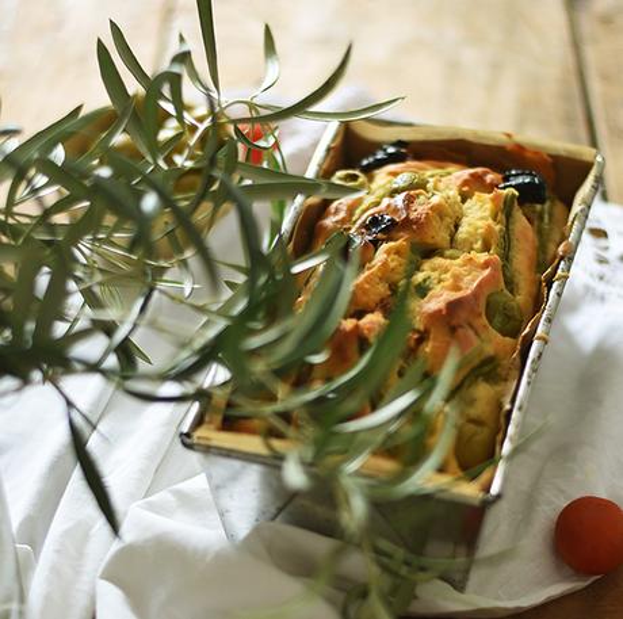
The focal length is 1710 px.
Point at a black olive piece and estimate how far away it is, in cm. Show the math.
Position in the image: (385, 156)
Endpoints: (358, 167), (405, 146)
Size in pixels = √((405 − 358)² + (167 − 146)²) = 51 px
Real size ≈ 2.4 cm
Depth = focal length × real size ÷ size in pixels = 1710 × 2.4 ÷ 51 = 80.5 cm
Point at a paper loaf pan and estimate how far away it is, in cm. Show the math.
Position in the image: (446, 507)
Endpoints: (316, 531), (511, 137)
Size in pixels = √((511 − 316)² + (531 − 137)²) = 440 px
Real size ≈ 17.6 cm
Depth = focal length × real size ÷ size in pixels = 1710 × 17.6 ÷ 440 = 68.4 cm
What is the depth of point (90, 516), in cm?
73.2
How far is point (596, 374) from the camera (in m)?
0.78
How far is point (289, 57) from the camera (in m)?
1.00
